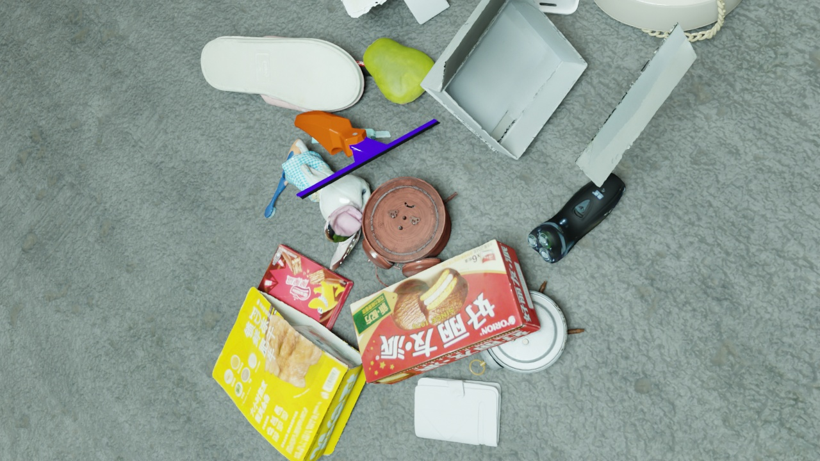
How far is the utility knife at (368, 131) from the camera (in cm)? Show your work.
Opposite edges: (311, 139), (390, 132)
Real size across the view ≈ 12.1 cm
Apparent size = √((390 − 311)² + (139 − 132)²) = 79 px
Focal length ≈ 590 px
Distance from the camera = focal length × real size / apparent size = 590 × 12.1 / 79 = 90.4 cm
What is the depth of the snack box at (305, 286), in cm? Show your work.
Opposite edges: (268, 266), (342, 306)
Real size across the view ≈ 12.7 cm
Apparent size = √((342 − 268)² + (306 − 266)²) = 84 px
Distance from the camera = focal length × real size / apparent size = 590 × 12.7 / 84 = 89.2 cm
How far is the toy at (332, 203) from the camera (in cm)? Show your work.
Opposite edges: (296, 139), (351, 251)
Real size across the view ≈ 18.4 cm
Apparent size = √((351 − 296)² + (251 − 139)²) = 125 px
Distance from the camera = focal length × real size / apparent size = 590 × 18.4 / 125 = 86.8 cm
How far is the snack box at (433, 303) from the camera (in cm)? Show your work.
Opposite edges: (356, 341), (525, 280)
Real size across the view ≈ 23.2 cm
Apparent size = √((525 − 356)² + (341 − 280)²) = 180 px
Distance from the camera = focal length × real size / apparent size = 590 × 23.2 / 180 = 76.0 cm
